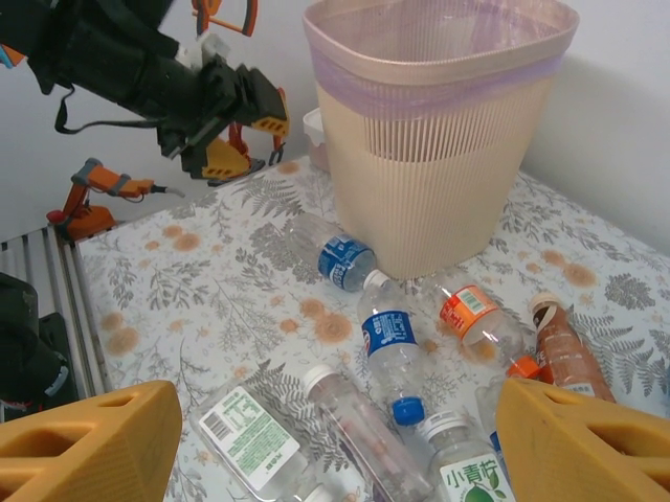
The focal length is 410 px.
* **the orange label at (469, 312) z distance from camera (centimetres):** 45.3
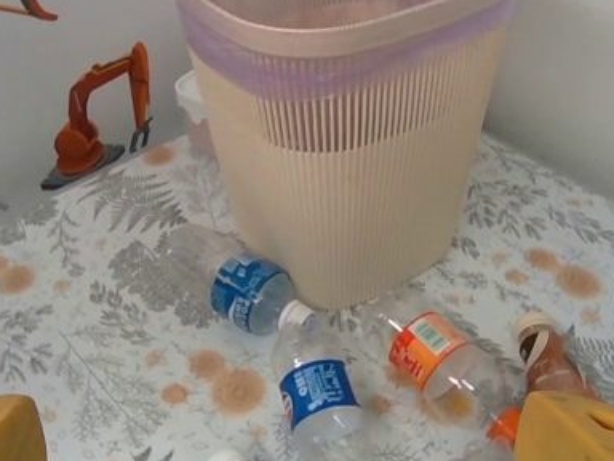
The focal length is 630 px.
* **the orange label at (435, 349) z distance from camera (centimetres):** 50.2
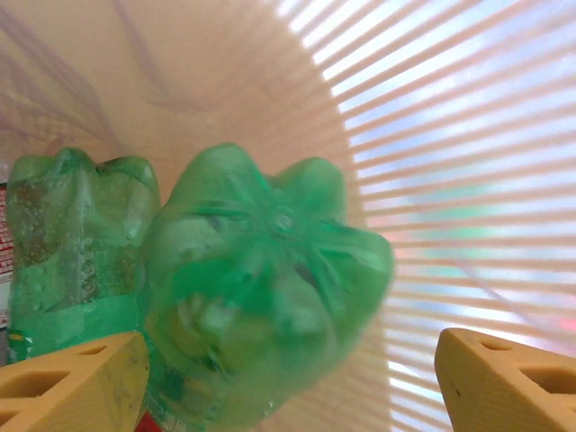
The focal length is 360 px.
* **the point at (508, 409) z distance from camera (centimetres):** 6.5
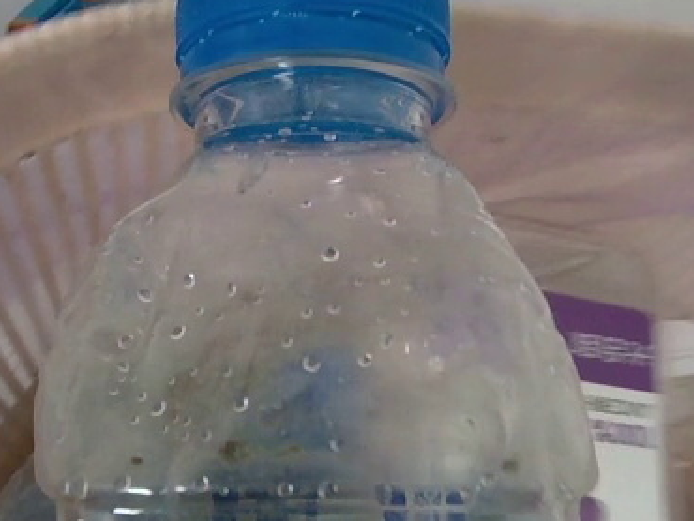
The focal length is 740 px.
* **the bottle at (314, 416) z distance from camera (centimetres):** 5.6
